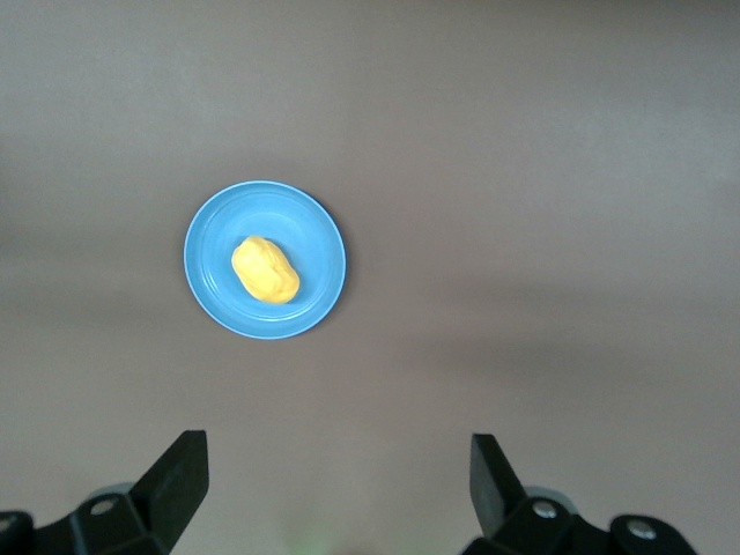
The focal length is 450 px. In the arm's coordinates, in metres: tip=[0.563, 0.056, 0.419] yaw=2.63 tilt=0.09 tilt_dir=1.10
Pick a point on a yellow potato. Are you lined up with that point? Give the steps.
Yellow potato: pixel (260, 265)
Where the gripper would land: (359, 258)
Error right in the picture: about -0.114 m
Error up in the picture: about 0.003 m
Picture right, in the arm's axes = (cos(yaw), sin(yaw)) = (cos(2.63), sin(2.63)) = (-0.872, 0.490)
Picture up, in the arm's axes = (-sin(yaw), cos(yaw)) = (-0.490, -0.872)
Move = error right * picture right + error up * picture up = -0.114 * (-0.872, 0.490) + 0.003 * (-0.490, -0.872) = (0.098, -0.058) m
New position = tip + move = (0.563, 0.056) + (0.098, -0.058) = (0.661, -0.002) m
Length of the move = sqrt(0.098^2 + (-0.058)^2) = 0.114 m
Lined up (within 0.02 m)? 0.114 >= 0.02, so no
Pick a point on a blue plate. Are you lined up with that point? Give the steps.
Blue plate: pixel (273, 211)
Where the gripper would land: (359, 258)
Error right in the picture: about -0.105 m
Error up in the picture: about 0.062 m
Picture right, in the arm's axes = (cos(yaw), sin(yaw)) = (cos(2.63), sin(2.63)) = (-0.872, 0.490)
Picture up, in the arm's axes = (-sin(yaw), cos(yaw)) = (-0.490, -0.872)
Move = error right * picture right + error up * picture up = -0.105 * (-0.872, 0.490) + 0.062 * (-0.490, -0.872) = (0.061, -0.106) m
New position = tip + move = (0.563, 0.056) + (0.061, -0.106) = (0.624, -0.050) m
Length of the move = sqrt(0.061^2 + (-0.106)^2) = 0.122 m
Lined up (within 0.02 m)? 0.122 >= 0.02, so no
